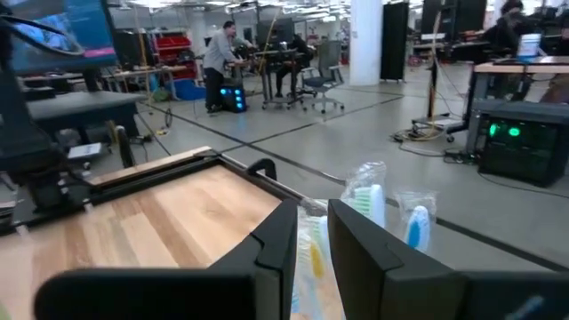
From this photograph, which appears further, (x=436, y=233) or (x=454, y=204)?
(x=454, y=204)

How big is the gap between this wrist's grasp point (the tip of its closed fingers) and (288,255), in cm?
3.6

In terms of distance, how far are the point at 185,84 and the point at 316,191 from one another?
15.448 feet

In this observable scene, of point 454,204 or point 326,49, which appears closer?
point 454,204

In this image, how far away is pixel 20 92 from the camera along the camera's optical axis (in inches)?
20.29

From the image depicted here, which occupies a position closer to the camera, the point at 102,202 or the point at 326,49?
the point at 102,202

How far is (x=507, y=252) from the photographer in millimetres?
1583

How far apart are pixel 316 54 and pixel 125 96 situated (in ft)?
13.948

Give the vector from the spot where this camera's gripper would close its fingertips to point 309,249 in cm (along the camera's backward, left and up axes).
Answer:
(-5.5, -0.4, -3.2)

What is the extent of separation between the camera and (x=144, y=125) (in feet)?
14.691

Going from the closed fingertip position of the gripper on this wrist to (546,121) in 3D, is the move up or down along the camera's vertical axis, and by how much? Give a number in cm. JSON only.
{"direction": "up", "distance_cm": 30.7}

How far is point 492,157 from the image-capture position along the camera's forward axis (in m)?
2.405

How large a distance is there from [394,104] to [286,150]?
2543mm

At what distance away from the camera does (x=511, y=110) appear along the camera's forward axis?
2.235 meters

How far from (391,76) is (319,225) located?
22.029 feet

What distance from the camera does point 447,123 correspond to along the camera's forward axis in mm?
3294

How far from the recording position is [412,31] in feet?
19.417

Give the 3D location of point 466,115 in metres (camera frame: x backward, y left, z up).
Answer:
(-3.069, -1.948, 0.492)

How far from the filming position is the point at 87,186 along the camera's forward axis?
0.633 metres

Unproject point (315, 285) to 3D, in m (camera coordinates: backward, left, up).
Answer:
(-0.160, -0.017, -0.070)

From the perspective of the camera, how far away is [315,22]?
5512mm

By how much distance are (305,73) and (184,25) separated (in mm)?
2533

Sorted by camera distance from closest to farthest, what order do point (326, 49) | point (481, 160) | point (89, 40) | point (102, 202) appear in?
point (102, 202) < point (89, 40) < point (481, 160) < point (326, 49)

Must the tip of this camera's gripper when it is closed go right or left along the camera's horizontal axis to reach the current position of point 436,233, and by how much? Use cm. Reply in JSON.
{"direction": "right", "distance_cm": 93.8}

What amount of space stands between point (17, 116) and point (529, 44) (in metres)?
3.006

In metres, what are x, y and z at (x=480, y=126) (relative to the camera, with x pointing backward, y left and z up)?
(-2.548, -1.746, 0.306)

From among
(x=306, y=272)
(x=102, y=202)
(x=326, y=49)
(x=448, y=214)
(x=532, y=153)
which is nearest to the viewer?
(x=306, y=272)
